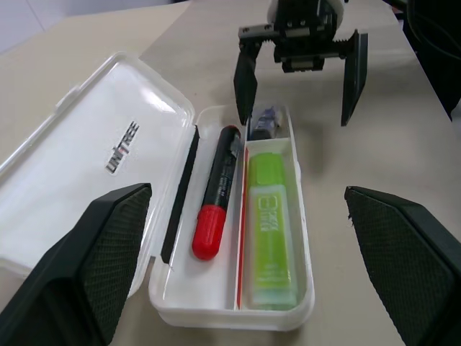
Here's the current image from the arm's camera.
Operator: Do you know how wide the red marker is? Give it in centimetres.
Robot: About 1.8 centimeters, judging by the image.
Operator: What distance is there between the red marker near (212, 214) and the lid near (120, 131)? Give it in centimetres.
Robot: Looks like 8.3 centimeters.
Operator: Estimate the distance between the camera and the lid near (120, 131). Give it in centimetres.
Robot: About 19.1 centimeters.
